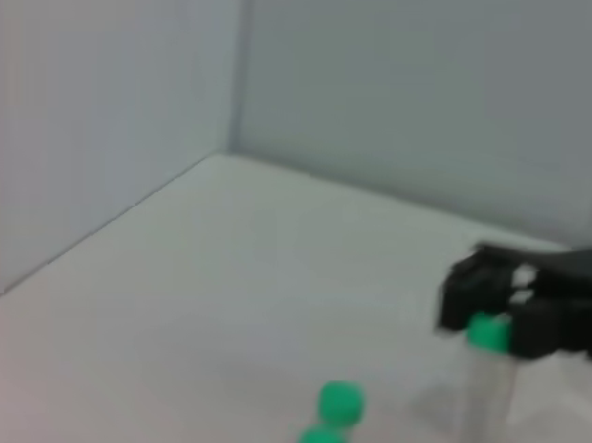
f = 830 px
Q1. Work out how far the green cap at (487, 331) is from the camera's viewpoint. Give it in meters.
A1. 0.402 m

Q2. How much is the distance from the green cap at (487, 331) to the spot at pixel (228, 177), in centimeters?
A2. 51.2 cm

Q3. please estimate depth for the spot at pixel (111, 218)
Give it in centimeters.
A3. 74.4 cm

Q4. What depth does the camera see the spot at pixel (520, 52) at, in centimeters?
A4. 79.8 cm

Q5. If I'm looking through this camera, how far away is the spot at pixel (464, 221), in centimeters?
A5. 87.4 cm

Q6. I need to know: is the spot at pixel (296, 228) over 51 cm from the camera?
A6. Yes

